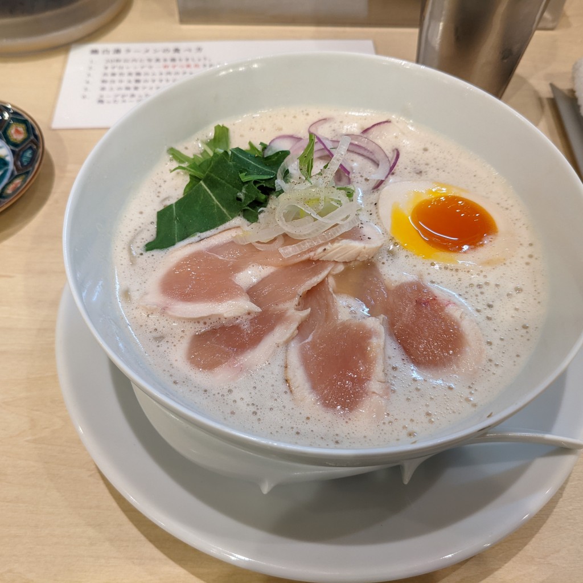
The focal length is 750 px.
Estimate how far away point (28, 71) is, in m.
0.399
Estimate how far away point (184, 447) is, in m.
0.243
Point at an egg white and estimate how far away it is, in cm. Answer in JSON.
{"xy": [414, 241], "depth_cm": 27.8}
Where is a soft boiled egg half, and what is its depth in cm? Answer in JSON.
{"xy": [443, 222], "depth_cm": 28.2}
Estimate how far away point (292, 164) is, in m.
0.285
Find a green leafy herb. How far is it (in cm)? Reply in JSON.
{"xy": [217, 189], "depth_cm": 28.3}
